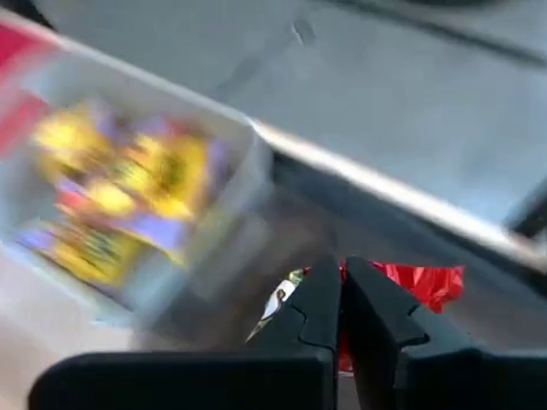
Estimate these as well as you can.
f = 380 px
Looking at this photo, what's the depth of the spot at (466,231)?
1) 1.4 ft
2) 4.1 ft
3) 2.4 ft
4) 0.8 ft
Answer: 4
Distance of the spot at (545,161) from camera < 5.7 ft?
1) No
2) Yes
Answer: 2
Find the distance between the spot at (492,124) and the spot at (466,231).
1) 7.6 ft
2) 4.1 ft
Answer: 2
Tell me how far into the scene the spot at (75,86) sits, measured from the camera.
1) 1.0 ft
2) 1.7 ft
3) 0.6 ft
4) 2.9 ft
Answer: 1
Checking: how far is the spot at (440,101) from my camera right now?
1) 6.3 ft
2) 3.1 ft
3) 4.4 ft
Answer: 3
